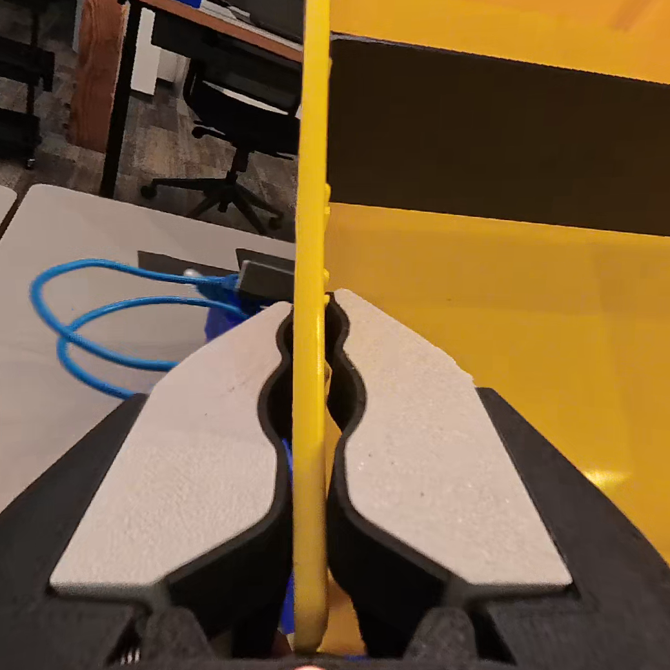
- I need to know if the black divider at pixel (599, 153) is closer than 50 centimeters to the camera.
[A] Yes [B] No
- A
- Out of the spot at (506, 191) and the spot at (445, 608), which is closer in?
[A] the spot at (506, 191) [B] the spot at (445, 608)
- B
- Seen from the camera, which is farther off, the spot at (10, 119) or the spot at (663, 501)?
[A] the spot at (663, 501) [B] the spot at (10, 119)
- B
